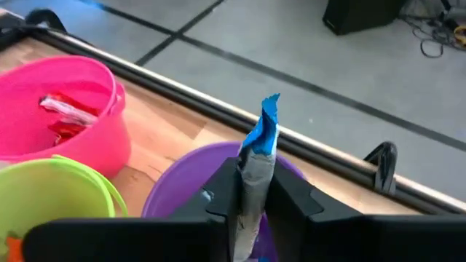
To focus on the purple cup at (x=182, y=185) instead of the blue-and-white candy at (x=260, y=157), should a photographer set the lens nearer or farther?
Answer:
farther
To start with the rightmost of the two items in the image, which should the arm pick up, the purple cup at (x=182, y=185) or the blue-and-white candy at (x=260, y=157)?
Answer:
the blue-and-white candy
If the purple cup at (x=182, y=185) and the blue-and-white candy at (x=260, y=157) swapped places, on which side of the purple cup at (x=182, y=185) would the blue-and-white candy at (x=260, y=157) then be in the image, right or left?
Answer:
left
